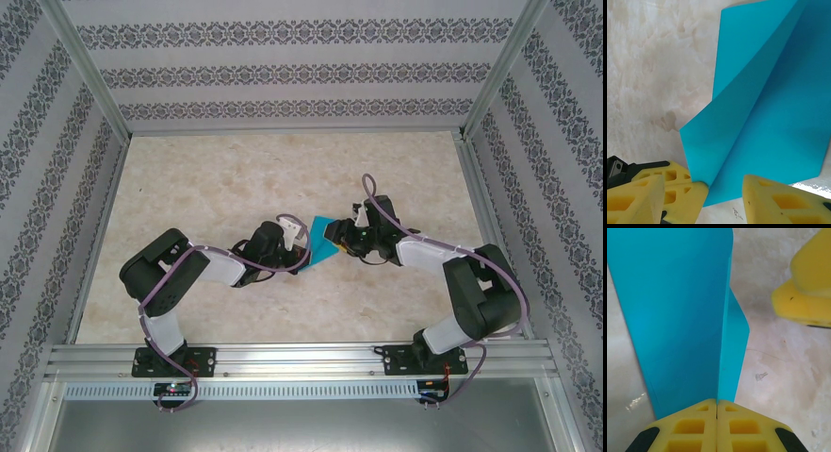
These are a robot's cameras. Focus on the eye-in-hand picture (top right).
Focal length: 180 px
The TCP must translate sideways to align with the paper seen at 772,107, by 4.6cm to the right.
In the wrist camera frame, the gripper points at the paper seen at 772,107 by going up.
